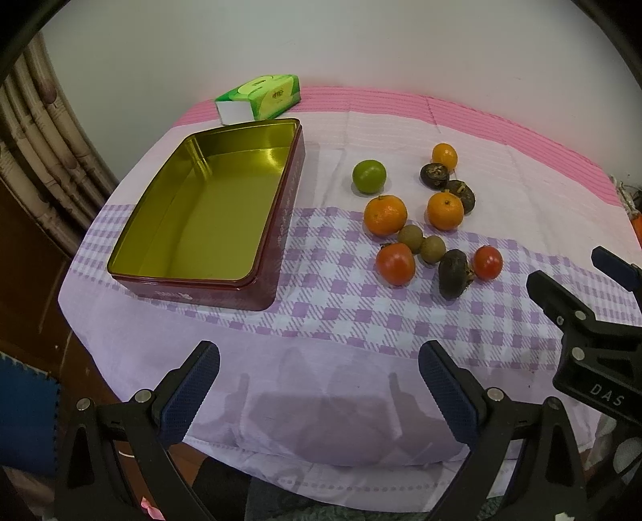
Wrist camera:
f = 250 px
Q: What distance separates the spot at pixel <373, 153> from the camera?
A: 30.0 centimeters.
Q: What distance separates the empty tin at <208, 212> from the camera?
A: 26.6 centimeters.
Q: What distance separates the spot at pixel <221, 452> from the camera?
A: 14.6 centimeters.
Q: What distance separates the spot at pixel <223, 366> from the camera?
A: 18.2 centimeters.
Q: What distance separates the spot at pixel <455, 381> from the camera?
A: 7.5 centimeters.
